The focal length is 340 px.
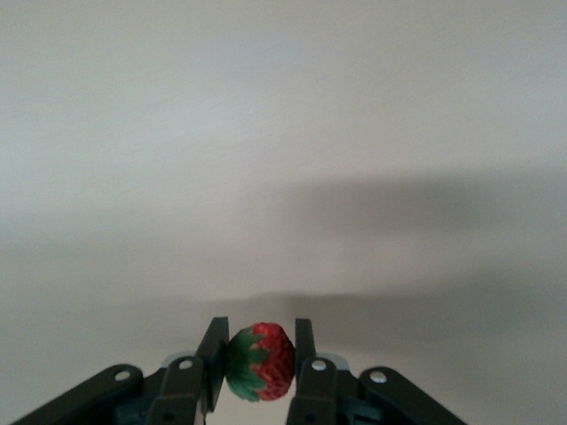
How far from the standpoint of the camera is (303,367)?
117 mm

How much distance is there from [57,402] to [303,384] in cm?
7.2

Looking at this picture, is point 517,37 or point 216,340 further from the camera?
point 517,37

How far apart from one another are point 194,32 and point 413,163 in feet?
0.458

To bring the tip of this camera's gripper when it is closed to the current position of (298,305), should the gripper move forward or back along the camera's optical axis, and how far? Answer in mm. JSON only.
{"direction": "forward", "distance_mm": 41}

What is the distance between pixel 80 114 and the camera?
0.204m

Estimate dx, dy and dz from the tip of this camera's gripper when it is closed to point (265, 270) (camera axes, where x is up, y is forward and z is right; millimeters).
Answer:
(26, 40, -1)

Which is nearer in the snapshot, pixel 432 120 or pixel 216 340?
pixel 216 340

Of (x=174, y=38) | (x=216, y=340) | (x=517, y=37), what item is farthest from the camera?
(x=174, y=38)

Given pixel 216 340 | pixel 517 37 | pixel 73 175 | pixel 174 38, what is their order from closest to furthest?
pixel 216 340 < pixel 517 37 < pixel 174 38 < pixel 73 175

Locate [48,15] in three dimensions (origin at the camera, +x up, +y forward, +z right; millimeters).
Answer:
(115, 196, -137)

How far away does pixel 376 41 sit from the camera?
0.579 feet

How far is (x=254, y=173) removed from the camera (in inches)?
7.71

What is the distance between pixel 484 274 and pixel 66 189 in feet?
0.829

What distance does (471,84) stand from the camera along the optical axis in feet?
0.572

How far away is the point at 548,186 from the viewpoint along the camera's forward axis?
177 mm

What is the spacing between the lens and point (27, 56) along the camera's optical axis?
0.202 meters

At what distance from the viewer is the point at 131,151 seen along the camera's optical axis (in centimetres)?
20.3

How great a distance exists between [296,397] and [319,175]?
0.122 metres

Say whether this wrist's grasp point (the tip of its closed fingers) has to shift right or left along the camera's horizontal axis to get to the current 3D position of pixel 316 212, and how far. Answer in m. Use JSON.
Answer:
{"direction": "right", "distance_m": 0.028}

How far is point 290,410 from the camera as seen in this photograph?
8.9 centimetres

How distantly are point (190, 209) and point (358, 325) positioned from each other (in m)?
0.121

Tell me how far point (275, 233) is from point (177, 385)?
0.106 m

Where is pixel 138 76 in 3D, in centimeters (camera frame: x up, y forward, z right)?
(7.9, 19.5, -8.4)

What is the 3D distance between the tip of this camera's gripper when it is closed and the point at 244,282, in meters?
0.049

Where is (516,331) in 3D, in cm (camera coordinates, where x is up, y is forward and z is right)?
(-6.6, 19.1, 13.0)
